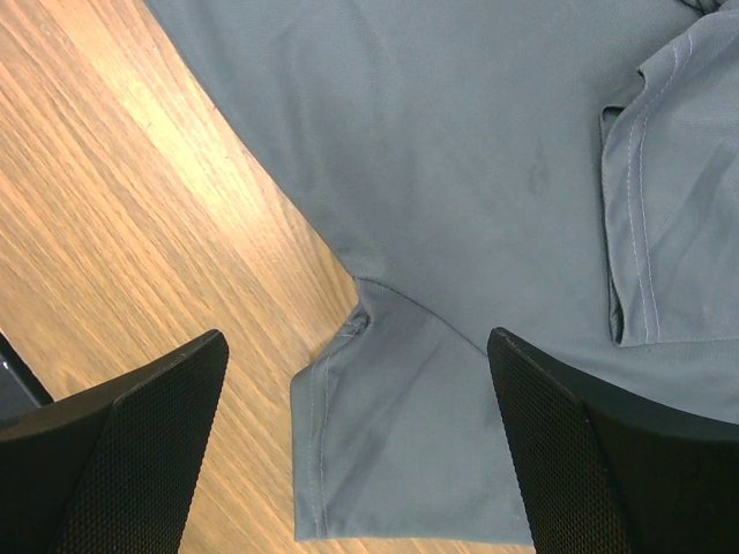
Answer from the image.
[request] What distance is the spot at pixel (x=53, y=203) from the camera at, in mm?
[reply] 242 mm.
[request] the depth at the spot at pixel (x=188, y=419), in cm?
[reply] 11.9 cm.
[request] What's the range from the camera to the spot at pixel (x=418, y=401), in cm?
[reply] 23.2 cm.
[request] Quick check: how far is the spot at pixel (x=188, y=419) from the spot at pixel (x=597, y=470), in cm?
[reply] 9.6 cm.
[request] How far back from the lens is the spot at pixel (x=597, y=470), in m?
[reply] 0.077 m.
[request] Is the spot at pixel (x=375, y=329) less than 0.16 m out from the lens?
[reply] No.
